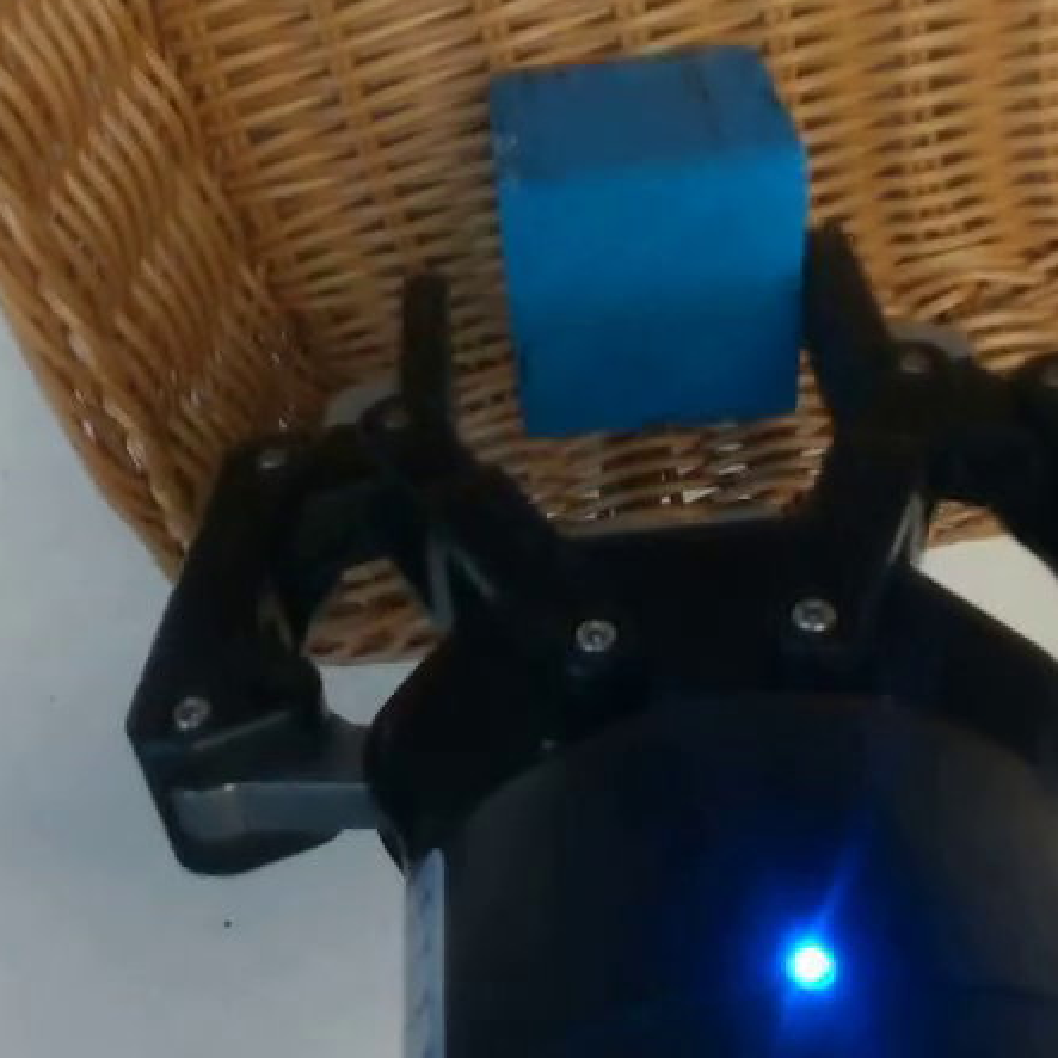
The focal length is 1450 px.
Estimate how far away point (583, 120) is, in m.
0.252
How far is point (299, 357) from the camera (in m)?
0.311
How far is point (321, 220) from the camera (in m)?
0.294
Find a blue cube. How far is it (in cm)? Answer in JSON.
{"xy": [650, 173], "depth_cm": 23.3}
